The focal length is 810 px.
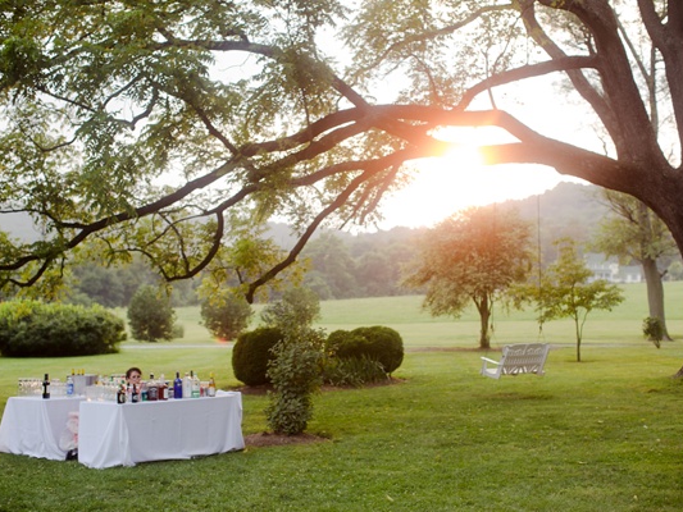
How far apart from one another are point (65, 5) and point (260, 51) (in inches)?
140

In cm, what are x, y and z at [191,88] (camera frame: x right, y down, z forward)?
(-242, -270, 1312)

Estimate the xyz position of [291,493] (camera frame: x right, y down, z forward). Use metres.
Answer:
(-0.51, 2.41, 8.24)

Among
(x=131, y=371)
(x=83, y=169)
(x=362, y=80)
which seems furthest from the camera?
(x=362, y=80)

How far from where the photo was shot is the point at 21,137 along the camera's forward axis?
16375 millimetres

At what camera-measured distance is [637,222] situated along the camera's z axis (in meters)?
39.7

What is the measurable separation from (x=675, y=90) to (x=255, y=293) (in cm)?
1062

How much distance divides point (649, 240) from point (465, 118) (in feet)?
85.3

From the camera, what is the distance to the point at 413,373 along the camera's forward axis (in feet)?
78.6

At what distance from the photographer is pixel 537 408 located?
14601mm

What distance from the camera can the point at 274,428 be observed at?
39.1 ft

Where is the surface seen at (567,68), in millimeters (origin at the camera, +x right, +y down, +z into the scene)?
(4925, -4100, 17692)

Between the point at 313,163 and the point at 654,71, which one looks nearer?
the point at 313,163

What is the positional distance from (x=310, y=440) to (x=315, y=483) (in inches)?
116

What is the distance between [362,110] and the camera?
1630 centimetres

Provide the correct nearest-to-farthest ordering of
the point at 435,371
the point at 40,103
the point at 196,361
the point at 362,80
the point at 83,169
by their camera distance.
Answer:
1. the point at 83,169
2. the point at 40,103
3. the point at 362,80
4. the point at 435,371
5. the point at 196,361

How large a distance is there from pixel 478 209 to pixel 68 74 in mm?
26926

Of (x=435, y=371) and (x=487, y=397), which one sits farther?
(x=435, y=371)

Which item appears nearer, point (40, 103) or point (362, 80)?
point (40, 103)

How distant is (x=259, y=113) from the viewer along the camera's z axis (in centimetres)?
1452

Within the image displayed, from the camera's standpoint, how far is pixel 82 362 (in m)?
32.6

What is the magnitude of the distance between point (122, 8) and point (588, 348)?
2685 centimetres

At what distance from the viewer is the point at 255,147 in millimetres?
15238
